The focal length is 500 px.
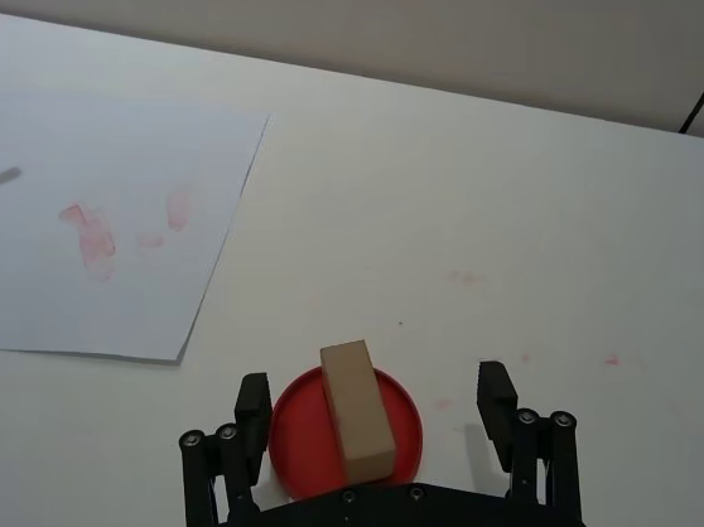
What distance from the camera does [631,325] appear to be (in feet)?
0.846

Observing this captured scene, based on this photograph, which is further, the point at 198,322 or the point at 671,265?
the point at 671,265

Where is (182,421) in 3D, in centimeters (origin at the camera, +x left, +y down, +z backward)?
(7.3, 6.8, -21.6)

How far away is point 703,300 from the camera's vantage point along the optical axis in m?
0.270

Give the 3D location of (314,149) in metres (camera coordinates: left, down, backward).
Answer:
(0.025, -0.078, -0.340)

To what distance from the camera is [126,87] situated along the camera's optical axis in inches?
14.44

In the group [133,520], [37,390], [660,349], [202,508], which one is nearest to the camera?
[202,508]

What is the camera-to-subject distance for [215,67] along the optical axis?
39.0 centimetres

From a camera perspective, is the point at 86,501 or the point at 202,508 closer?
the point at 202,508

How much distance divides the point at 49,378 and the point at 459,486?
0.613 ft

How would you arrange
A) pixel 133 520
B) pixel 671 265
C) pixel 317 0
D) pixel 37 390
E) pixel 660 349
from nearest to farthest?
pixel 133 520
pixel 37 390
pixel 660 349
pixel 671 265
pixel 317 0

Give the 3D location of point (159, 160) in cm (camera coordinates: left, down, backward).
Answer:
(12.5, -6.7, -32.3)

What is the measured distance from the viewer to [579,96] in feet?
1.201

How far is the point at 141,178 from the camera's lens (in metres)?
0.312

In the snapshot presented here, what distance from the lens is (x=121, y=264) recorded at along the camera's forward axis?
0.270 m

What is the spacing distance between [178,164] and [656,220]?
0.309 m

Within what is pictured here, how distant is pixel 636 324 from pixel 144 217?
280 millimetres

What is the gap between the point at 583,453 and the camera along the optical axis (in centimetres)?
21.3

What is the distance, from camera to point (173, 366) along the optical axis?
23.3 centimetres

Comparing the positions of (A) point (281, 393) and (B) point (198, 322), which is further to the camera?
(B) point (198, 322)

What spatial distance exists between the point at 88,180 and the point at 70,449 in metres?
0.171

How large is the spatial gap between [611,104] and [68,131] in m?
0.388

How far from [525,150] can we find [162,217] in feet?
0.803
